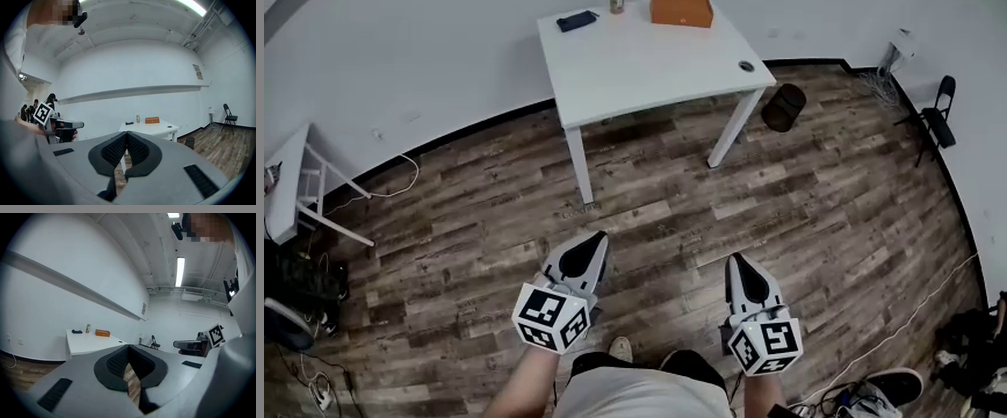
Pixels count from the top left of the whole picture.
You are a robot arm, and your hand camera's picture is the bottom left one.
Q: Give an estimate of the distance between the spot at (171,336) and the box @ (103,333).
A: 9.7 feet.
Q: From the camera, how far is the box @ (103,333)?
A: 3.2 feet.
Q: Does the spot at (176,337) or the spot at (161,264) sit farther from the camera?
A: The spot at (176,337).
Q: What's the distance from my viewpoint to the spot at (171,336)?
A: 8.1 feet.
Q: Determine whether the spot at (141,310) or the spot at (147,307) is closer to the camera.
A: The spot at (141,310).
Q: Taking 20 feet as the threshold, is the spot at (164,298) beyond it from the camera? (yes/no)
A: No.
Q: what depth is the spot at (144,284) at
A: 8.9 feet.
